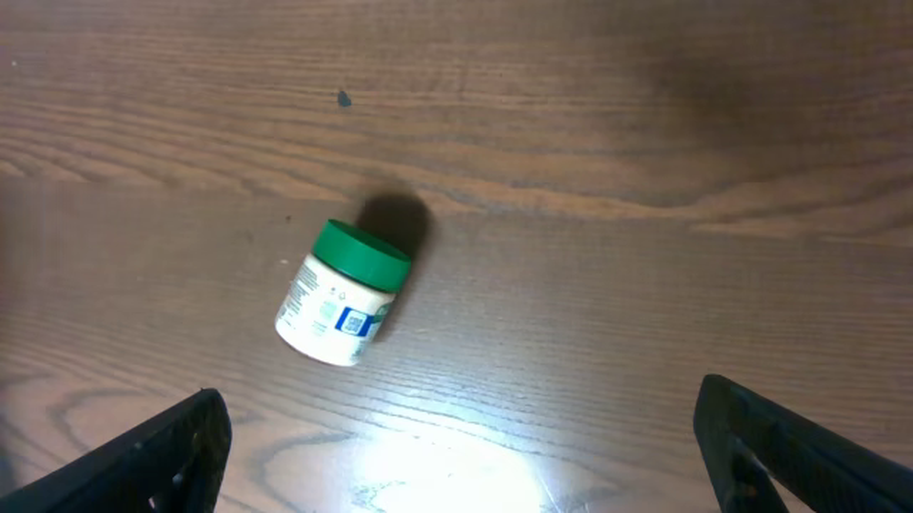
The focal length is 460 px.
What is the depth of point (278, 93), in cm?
38.2
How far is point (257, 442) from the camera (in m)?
0.371
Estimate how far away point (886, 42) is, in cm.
28.8
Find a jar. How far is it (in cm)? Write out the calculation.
Pixel: (353, 271)
Edges: (298, 273), (382, 318)
Span in the image = √((382 − 298)² + (318 − 273)²) = 95 px
Physical span ≈ 6.2 cm
Depth = focal length × physical span ÷ span in the image = 460 × 6.2 ÷ 95 = 30.0 cm
